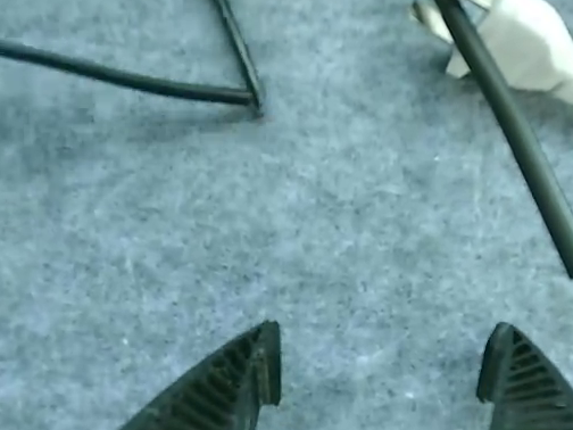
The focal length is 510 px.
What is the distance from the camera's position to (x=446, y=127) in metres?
0.12

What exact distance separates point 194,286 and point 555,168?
9.2 cm

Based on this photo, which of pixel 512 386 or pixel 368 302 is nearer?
pixel 512 386

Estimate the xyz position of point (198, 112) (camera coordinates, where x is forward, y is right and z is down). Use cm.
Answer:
(12.9, -2.2, -2.5)

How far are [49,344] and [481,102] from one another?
0.12 meters

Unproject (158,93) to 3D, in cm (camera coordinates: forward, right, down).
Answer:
(12.9, -3.1, -2.9)

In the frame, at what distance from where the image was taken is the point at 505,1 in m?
0.10

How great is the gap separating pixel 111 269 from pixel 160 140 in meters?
0.03

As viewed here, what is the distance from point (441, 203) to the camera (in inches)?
4.81

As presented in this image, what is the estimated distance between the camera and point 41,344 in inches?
5.13

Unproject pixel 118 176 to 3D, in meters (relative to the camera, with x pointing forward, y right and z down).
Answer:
(0.130, -0.041, -0.009)

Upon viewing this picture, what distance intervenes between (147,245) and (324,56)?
0.06 meters

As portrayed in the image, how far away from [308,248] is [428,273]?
3.0cm

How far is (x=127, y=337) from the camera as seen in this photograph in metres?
0.13

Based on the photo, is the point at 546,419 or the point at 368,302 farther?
the point at 368,302

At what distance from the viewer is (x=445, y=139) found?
0.12 meters

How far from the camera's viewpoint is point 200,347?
0.13m

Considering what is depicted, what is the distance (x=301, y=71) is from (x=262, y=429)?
88 mm

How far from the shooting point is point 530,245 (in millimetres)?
120

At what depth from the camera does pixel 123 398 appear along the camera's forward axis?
12.7cm

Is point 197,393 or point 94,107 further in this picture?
point 94,107
